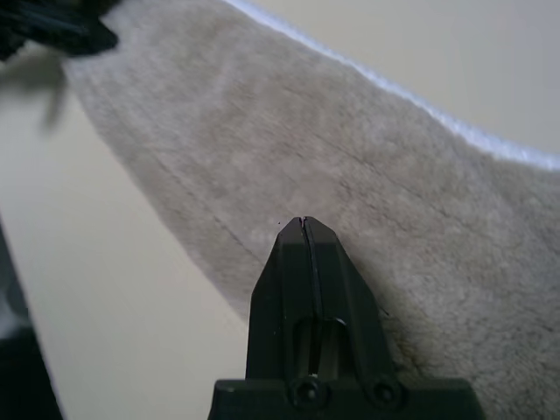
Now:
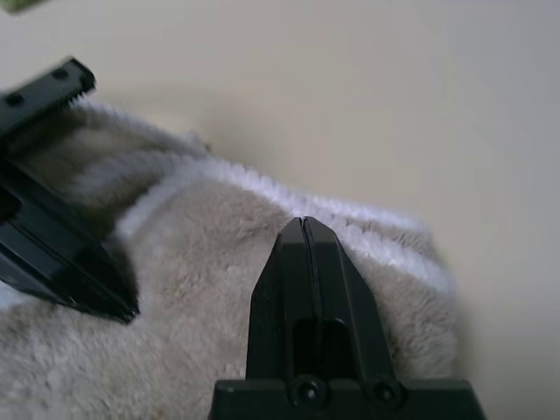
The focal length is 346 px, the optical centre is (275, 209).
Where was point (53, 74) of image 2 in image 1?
out of view
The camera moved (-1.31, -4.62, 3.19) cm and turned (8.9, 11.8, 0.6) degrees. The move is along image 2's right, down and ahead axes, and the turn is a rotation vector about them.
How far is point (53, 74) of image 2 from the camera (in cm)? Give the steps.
Same point in image 1: out of view, so can't triangulate
Estimated depth: about 14.5 cm
